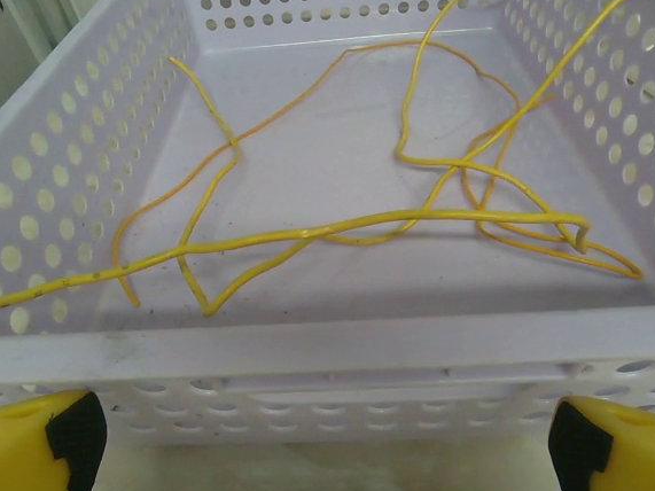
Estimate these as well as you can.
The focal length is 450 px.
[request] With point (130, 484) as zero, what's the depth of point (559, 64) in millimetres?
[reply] Approximately 102 mm.
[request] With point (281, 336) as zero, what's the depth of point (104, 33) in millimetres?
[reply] Approximately 140 mm.
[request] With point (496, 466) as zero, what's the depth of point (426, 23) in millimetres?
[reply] Approximately 205 mm.
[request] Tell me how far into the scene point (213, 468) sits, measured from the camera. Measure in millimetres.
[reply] Approximately 148 mm.
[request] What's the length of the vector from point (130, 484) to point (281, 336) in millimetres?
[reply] Approximately 103 mm.
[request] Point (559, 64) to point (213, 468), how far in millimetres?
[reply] Approximately 260 mm.
